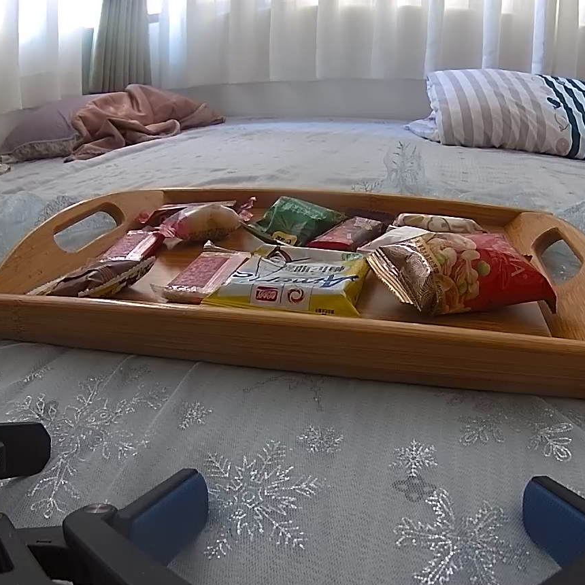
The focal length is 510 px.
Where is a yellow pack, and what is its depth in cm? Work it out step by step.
Position in the image: (291, 278)
Opposite edges: (232, 274), (362, 284)
Size in pixels = sqrt((362 - 232)**2 + (284 - 274)**2) = 130 px
Actual size ~ 6.5 cm
Depth = focal length * actual size / size in pixels = 510 * 6.5 / 130 = 25.5 cm
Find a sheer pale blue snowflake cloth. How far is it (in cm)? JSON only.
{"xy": [366, 499], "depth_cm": 15.5}
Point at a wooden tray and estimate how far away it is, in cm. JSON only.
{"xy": [522, 349], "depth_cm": 19.8}
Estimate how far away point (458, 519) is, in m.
0.148
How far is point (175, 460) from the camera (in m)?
0.164
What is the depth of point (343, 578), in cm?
12.8
